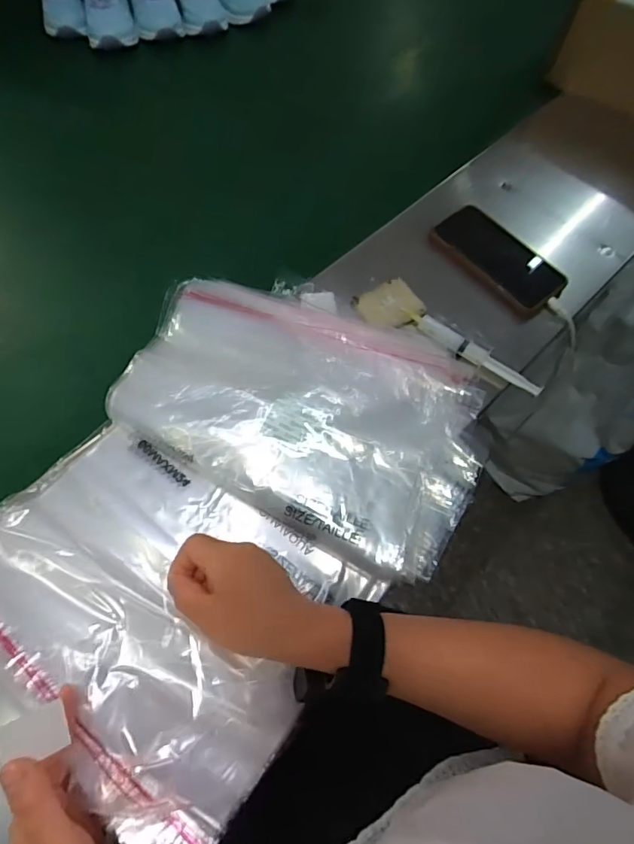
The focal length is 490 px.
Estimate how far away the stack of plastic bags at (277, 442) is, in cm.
45.9
